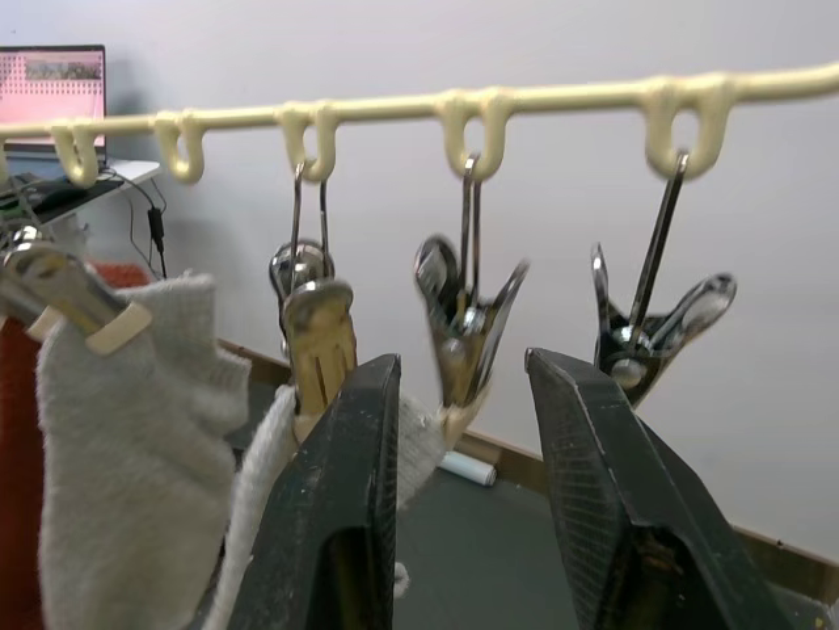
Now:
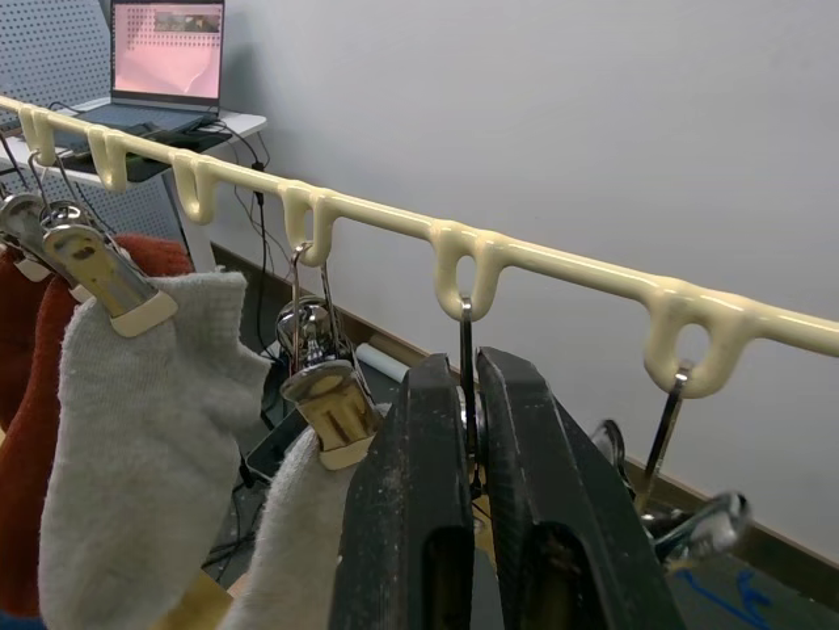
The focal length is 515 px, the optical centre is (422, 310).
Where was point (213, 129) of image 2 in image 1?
[101, 177]
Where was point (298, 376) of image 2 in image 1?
moved
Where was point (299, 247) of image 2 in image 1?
moved
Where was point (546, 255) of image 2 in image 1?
moved
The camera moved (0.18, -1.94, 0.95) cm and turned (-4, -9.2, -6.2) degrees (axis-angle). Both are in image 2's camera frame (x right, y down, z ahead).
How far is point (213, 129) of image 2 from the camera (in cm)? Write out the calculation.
Same point in image 1: (101, 177)
Lens distortion: small
Without the rotation = (101, 177) rotated by (4, 9.2, 6.2) degrees = (217, 122)
Parallax in y = 122 - 129 = -7 px, too small to triangulate
Estimated depth ≈ 106.1 cm
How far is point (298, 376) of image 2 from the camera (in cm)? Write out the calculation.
Same point in image 1: it moved, so can't triangulate
Estimated depth ≈ 12.2 cm
